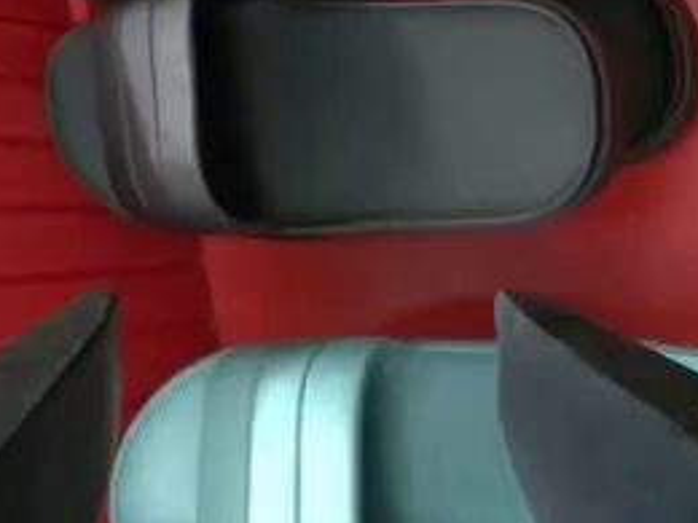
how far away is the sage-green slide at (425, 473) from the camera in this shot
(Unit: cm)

I'd estimate 31.4 centimeters.

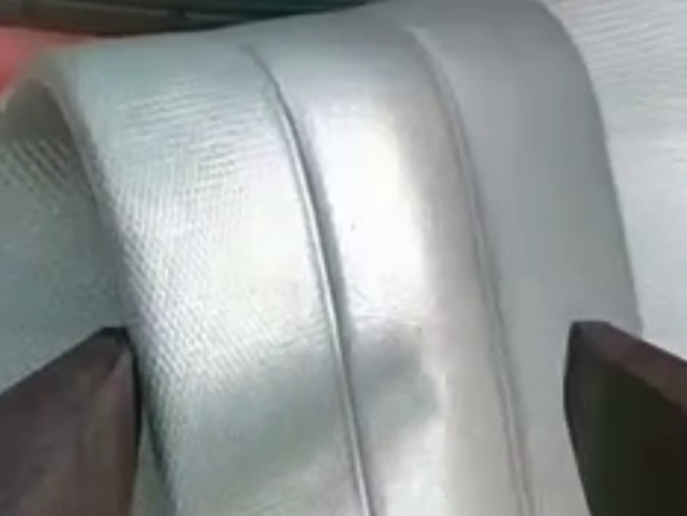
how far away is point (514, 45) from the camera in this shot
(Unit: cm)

I'd estimate 13.0 centimeters.

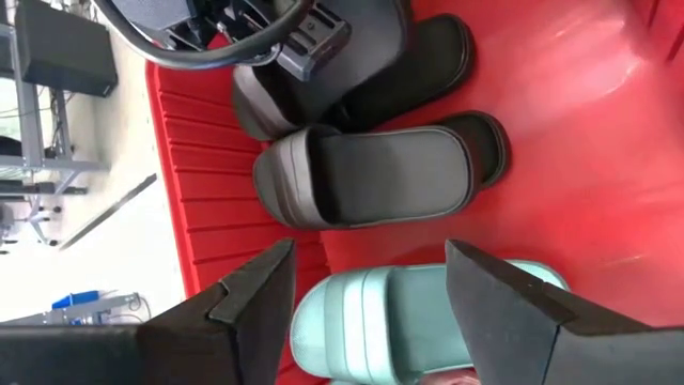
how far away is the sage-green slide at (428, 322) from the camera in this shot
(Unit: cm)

I'd estimate 30.0 centimeters.

